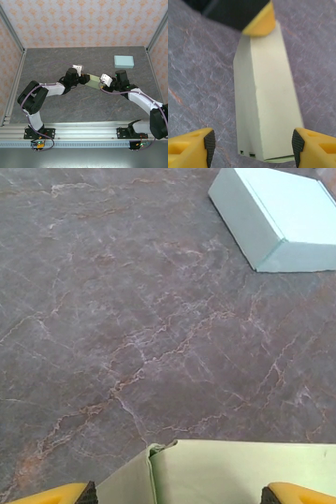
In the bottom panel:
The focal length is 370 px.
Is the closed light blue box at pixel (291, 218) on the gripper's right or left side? right
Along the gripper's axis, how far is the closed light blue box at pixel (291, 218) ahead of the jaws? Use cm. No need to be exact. 30
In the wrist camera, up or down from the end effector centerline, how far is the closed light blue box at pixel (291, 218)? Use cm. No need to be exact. up 5
